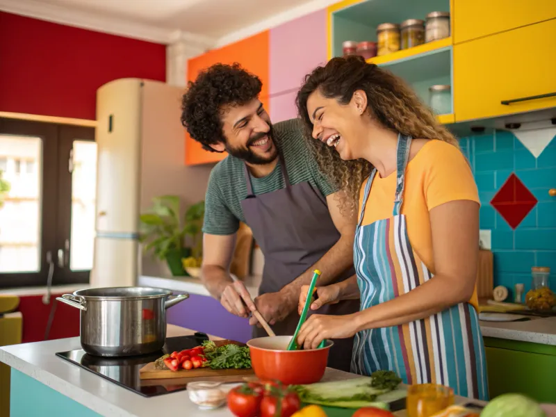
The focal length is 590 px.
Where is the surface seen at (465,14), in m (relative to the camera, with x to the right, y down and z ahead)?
(0.78, -0.81, 2.46)

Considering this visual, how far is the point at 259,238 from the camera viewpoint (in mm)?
2059

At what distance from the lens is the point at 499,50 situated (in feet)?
7.70

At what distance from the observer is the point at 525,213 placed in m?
2.65

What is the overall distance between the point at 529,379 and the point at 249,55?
2506mm

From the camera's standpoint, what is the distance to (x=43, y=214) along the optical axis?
14.1 ft

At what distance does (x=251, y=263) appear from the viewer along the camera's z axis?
153 inches

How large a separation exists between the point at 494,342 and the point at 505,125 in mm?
1014

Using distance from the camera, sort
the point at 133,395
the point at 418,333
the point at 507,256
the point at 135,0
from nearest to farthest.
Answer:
the point at 133,395, the point at 418,333, the point at 507,256, the point at 135,0

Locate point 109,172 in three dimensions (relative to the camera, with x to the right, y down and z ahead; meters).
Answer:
(-1.18, -0.25, 4.12)

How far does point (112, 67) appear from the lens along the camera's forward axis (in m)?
4.45

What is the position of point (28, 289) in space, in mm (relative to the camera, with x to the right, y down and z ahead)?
(-1764, 572, 4168)

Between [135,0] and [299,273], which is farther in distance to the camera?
[135,0]

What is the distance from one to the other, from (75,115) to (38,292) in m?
1.29

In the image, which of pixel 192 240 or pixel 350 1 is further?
pixel 192 240

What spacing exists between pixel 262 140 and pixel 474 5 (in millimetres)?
1193

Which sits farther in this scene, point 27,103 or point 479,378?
point 27,103

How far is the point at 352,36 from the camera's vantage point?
9.91ft

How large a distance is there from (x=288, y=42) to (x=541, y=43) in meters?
1.52

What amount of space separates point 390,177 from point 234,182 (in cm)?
74

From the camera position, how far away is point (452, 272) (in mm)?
1230

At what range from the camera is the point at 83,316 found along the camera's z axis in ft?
4.77

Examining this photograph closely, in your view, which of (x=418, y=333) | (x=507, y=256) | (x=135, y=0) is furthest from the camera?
(x=135, y=0)
